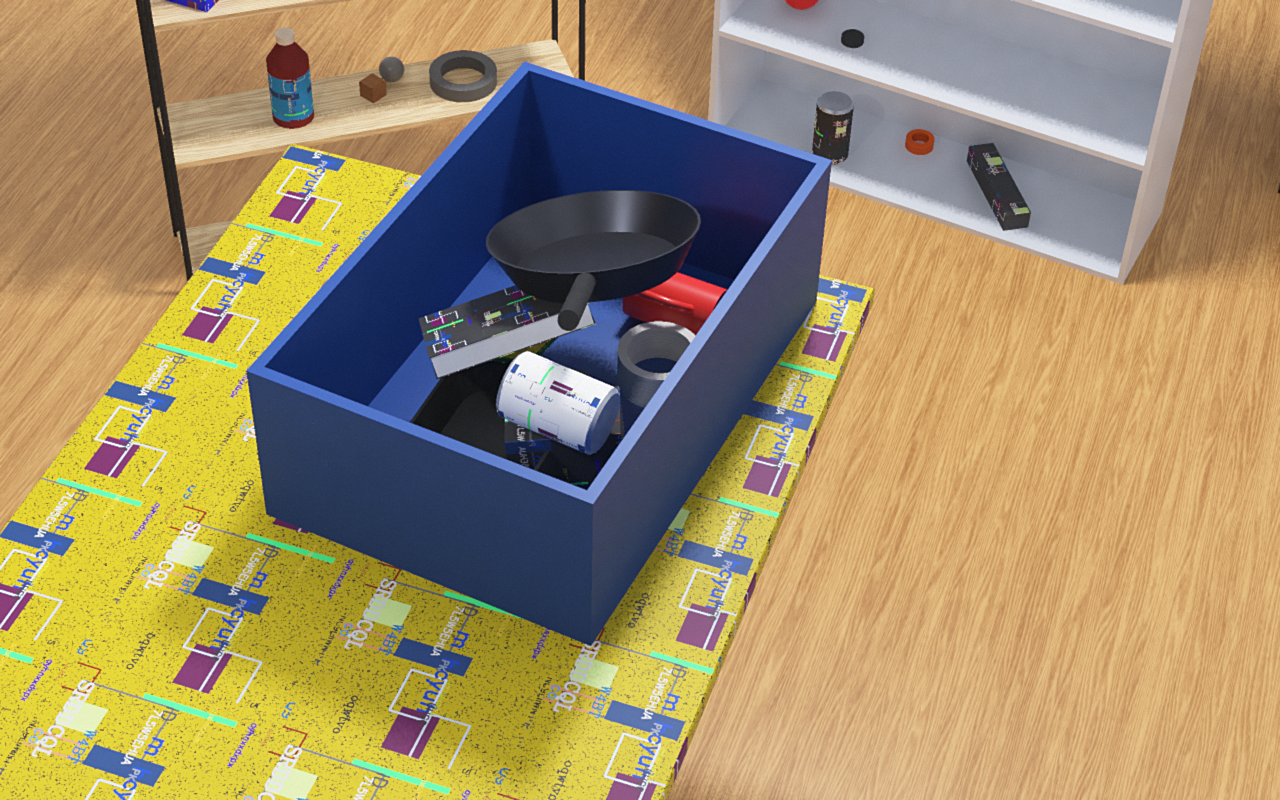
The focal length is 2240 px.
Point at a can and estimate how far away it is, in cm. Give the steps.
Position in the image: (558, 402)
Edges: (502, 379), (612, 425)
Size in the image = √((612 - 502)² + (425 - 379)²) = 119 px
Real size ≈ 12.2 cm
Depth = focal length · real size / size in the image = 2240 · 12.2 / 119 = 229.6 cm
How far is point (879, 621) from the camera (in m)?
3.298
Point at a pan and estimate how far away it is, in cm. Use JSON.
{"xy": [594, 246], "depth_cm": 254.5}
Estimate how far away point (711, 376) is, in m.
2.405
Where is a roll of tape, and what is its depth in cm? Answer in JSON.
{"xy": [644, 348], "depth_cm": 262.0}
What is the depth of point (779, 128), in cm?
410.4
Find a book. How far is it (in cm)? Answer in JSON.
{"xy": [491, 329], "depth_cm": 241.8}
